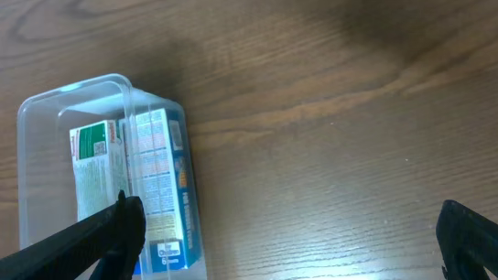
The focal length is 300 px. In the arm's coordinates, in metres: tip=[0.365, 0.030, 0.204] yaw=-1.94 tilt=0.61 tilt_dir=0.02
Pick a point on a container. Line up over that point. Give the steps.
Container: pixel (101, 98)
Going straight down, the gripper lands at: (345, 175)
Offset right in the image ~ -0.235 m
Offset up in the image ~ 0.076 m
Image right, in the arm's axes = (cos(yaw), sin(yaw)) = (cos(-1.94), sin(-1.94)) = (-0.361, -0.933)
Image up, in the arm's axes = (-sin(yaw), cos(yaw)) = (0.933, -0.361)
Move = offset right * image right + offset up * image up = -0.235 * (-0.361, -0.933) + 0.076 * (0.933, -0.361) = (0.156, 0.192) m
Target = tip + move = (0.365, 0.030) + (0.156, 0.192) = (0.521, 0.222) m
Length of the move = sqrt(0.156**2 + 0.192**2) = 0.247 m
Already lined up (within 0.02 m)? 0.247 >= 0.02, so no
